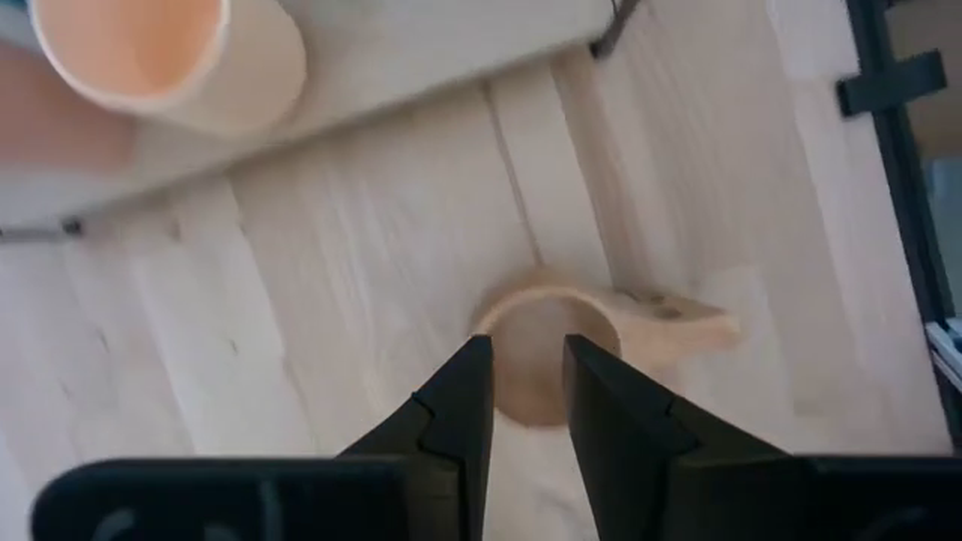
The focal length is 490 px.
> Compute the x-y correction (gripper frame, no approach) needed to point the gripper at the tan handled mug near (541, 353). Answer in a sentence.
You'd move 27 millimetres right and 105 millimetres down.
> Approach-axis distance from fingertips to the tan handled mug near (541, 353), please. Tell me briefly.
Still 192 millimetres.
